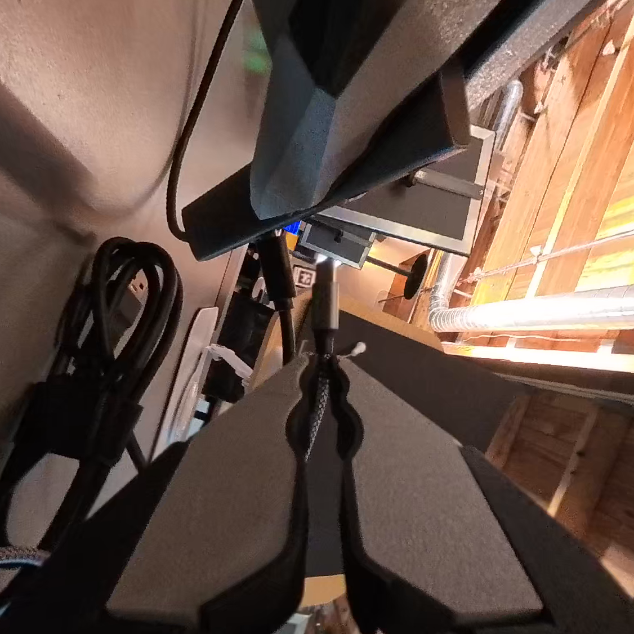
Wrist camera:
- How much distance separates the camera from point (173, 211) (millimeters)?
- 221 mm
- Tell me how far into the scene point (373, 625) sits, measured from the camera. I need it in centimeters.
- 6.8 cm
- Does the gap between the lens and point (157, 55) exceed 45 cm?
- No
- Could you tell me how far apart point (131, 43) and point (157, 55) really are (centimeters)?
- 2.3 cm
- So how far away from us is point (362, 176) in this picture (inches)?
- 4.8 in
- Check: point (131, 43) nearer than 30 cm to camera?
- Yes
